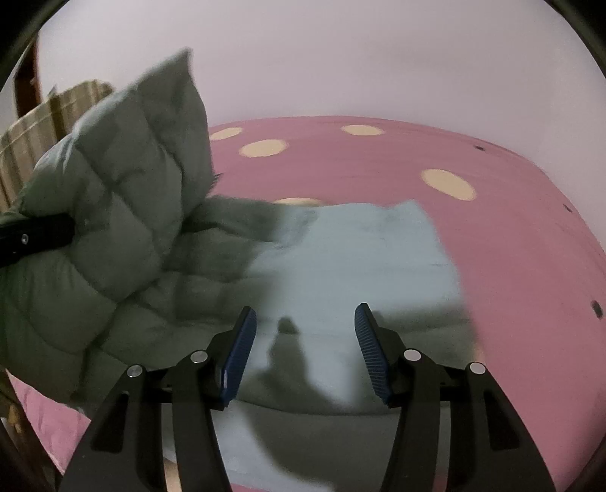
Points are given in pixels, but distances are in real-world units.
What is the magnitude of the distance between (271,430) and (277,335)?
0.071m

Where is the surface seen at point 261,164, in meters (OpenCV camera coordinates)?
(-0.079, -0.164, 0.406)

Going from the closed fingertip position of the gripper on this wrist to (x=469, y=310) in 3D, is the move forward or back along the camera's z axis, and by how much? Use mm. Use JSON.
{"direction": "forward", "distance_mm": 56}

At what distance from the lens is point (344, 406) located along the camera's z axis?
128mm

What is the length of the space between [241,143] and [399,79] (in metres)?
0.484

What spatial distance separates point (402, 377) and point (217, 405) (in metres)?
0.063

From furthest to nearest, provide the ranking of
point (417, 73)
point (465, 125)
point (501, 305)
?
point (465, 125)
point (417, 73)
point (501, 305)

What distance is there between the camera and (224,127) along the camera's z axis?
2.062 ft

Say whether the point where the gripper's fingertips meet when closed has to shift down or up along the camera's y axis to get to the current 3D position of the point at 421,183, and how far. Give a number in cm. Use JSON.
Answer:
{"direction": "up", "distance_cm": 15.2}

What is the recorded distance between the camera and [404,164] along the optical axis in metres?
0.383

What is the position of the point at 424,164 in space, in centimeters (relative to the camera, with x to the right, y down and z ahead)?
(23.2, -17.1, 38.6)

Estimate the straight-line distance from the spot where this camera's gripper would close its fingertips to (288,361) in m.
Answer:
0.047

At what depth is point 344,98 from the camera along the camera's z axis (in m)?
0.570

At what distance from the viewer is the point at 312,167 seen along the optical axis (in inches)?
15.11

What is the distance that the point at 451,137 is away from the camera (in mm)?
509

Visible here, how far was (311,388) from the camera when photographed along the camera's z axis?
0.138m

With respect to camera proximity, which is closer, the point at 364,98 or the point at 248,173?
the point at 248,173

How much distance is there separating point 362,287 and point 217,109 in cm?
77.2

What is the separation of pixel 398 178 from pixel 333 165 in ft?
0.377

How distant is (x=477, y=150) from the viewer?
1.523ft

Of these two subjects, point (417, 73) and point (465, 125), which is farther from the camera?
point (465, 125)

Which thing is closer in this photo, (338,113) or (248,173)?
(248,173)

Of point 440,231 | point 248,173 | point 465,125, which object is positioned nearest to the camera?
point 440,231

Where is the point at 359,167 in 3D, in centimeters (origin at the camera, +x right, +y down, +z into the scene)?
(9.5, -14.9, 37.7)

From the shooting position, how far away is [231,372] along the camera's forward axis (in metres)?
0.073

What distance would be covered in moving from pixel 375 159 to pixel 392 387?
0.412 meters

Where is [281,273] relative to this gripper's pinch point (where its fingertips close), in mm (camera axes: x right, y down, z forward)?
(-21, -19, 69)
